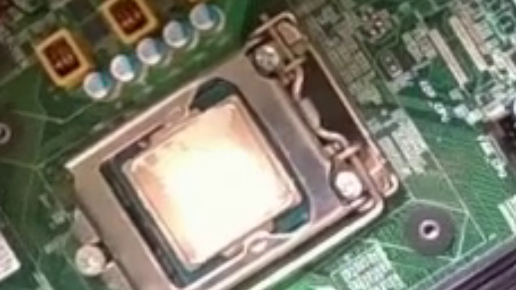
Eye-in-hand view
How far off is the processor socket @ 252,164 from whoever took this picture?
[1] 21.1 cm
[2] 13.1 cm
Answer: 1
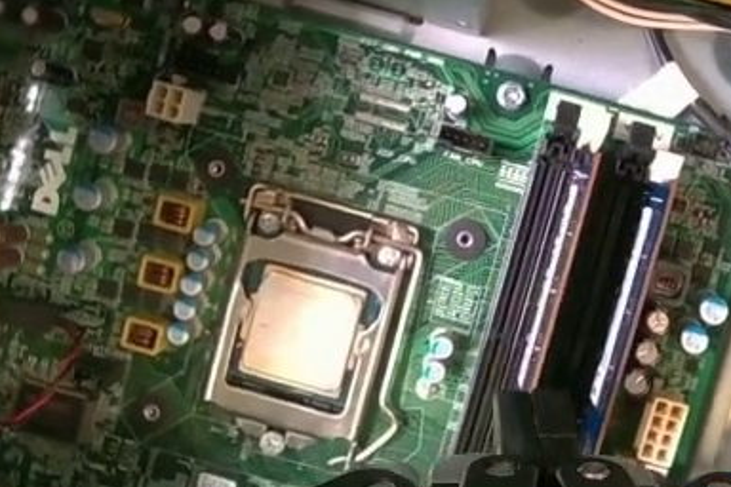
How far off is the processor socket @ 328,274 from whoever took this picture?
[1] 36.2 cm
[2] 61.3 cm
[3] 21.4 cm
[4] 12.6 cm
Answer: 3
